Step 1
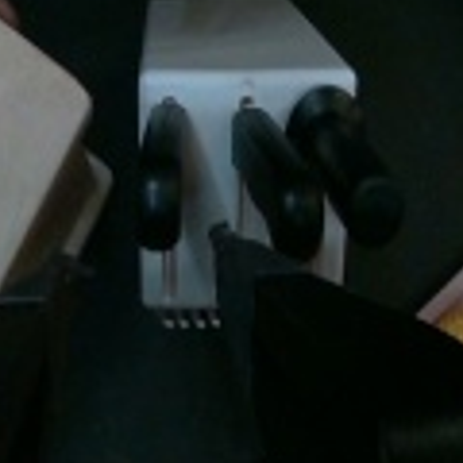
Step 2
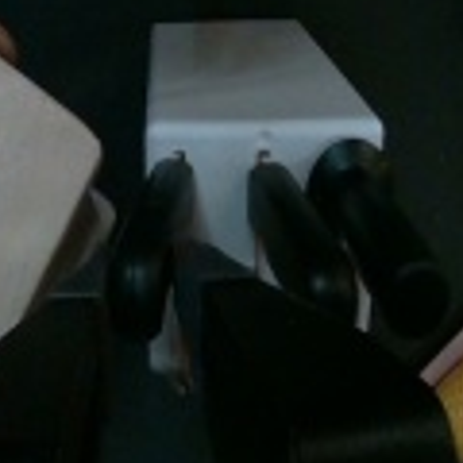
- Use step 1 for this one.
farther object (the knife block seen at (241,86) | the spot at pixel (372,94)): The spot at pixel (372,94).
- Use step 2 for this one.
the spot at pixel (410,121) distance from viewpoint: 0.32 metres.
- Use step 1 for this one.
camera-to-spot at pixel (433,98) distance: 0.34 metres.
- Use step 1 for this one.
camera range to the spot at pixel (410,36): 0.34 metres.
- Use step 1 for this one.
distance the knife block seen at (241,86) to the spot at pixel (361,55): 0.16 metres.
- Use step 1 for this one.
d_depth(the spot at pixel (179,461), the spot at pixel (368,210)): 0.15 metres.
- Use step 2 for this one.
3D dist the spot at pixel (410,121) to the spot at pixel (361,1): 0.05 metres.
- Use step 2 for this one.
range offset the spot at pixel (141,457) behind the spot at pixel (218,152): 0.10 metres.
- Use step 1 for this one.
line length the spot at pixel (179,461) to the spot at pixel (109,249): 0.09 metres.
